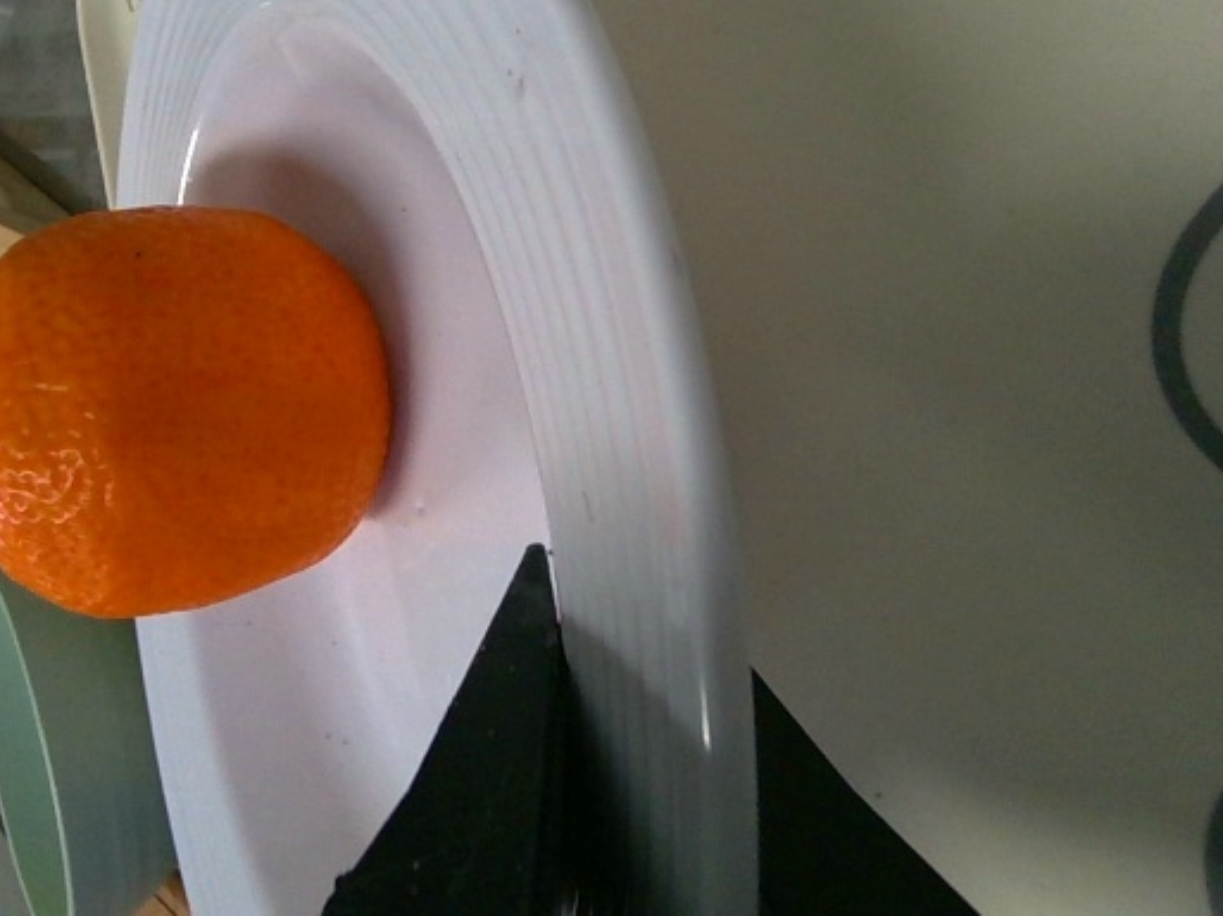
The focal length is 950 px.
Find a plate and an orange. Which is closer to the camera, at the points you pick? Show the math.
Plate: at (462, 177), depth ≈ 8.6 cm
Orange: at (170, 410), depth ≈ 13.3 cm
Compare the depths: 8.6 < 13.3
Closer to the camera: plate
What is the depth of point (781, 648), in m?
0.12
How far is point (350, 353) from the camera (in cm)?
15.0
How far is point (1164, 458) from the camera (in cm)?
8.2
